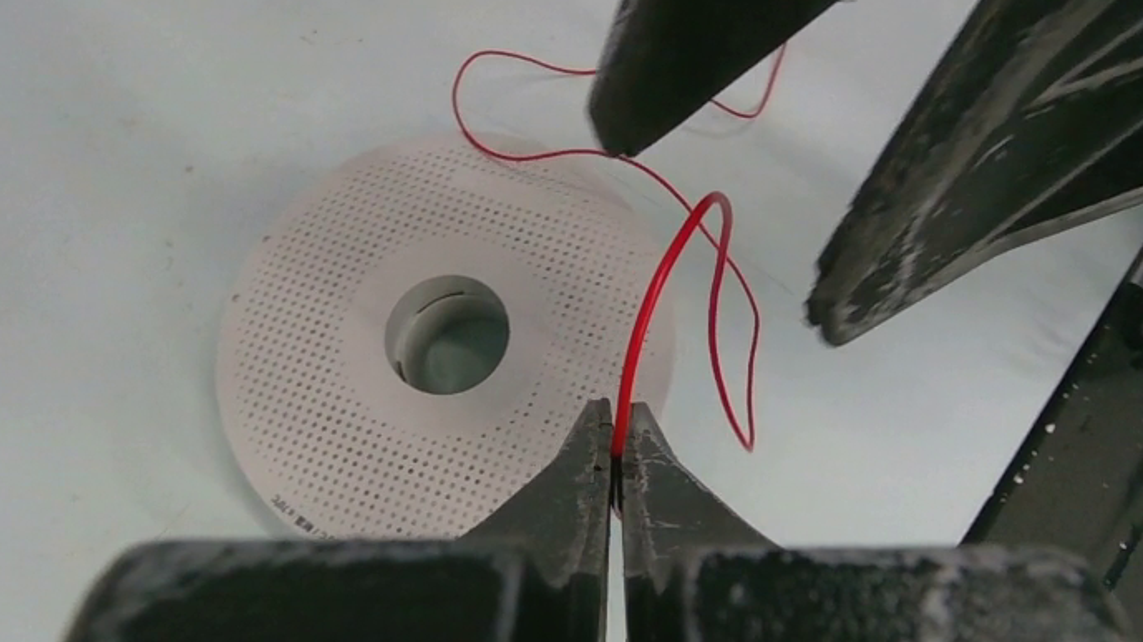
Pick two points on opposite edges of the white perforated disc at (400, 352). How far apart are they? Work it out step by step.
True size ≈ 19.6 cm
Opposite edges: (257, 492), (585, 172)
Size in pixels = √((585 - 257)² + (492 - 172)²) = 458 px
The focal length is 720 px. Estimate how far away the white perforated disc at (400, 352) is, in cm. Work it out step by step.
Distance = focal length · true size / size in pixels = 720 · 19.6 / 458 = 30.8 cm
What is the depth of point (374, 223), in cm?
32.4
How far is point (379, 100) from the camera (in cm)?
42.2
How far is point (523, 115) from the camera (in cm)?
41.8
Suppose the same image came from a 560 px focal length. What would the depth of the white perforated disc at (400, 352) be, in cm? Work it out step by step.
Distance = focal length · true size / size in pixels = 560 · 19.6 / 458 = 24.0 cm
